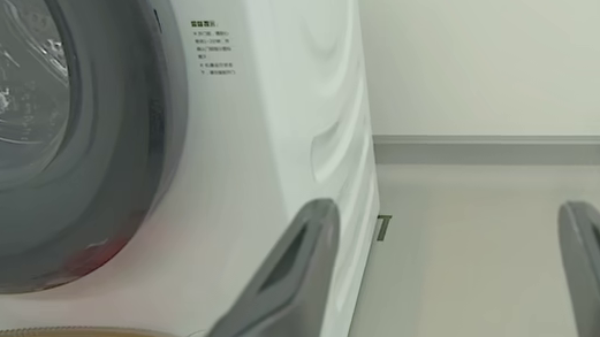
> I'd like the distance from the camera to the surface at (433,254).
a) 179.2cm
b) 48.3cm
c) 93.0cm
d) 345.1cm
c
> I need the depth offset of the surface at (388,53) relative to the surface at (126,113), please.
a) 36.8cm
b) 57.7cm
b
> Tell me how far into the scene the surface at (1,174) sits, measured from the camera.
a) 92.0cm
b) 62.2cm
b
